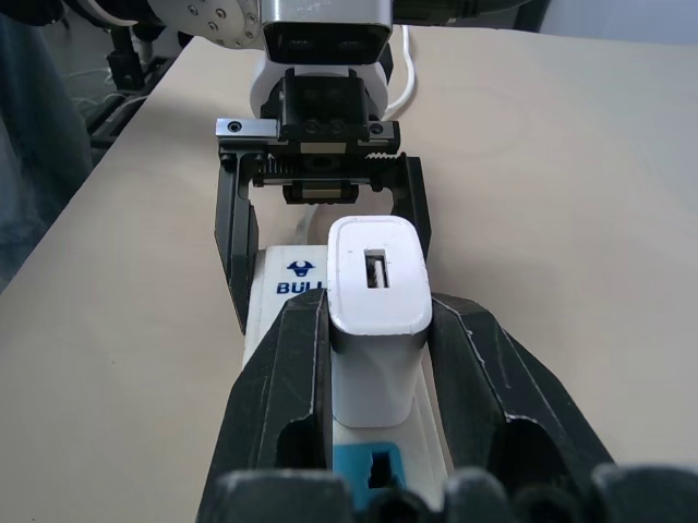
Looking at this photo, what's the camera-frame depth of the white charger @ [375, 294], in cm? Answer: 9.3
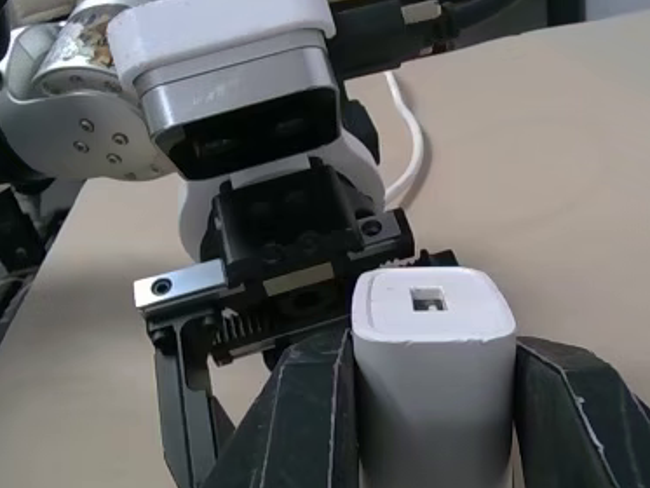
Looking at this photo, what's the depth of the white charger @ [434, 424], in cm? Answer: 8.6
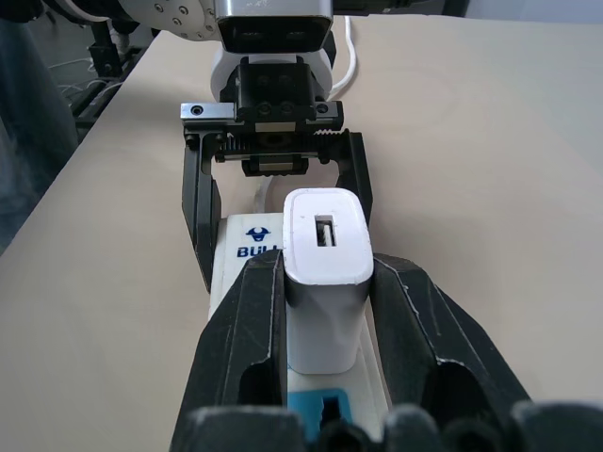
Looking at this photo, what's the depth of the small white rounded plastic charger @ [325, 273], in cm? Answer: 8.9
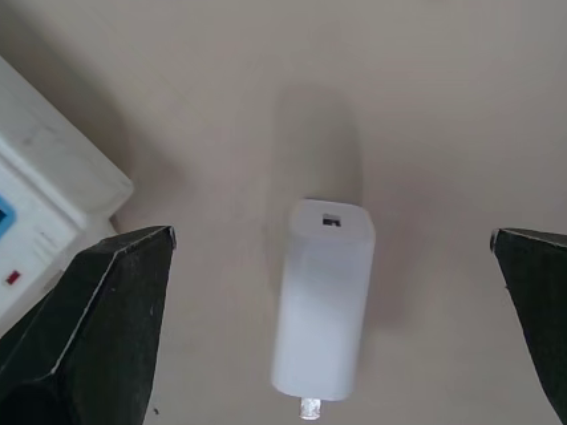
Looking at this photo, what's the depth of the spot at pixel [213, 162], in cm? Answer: 16.9
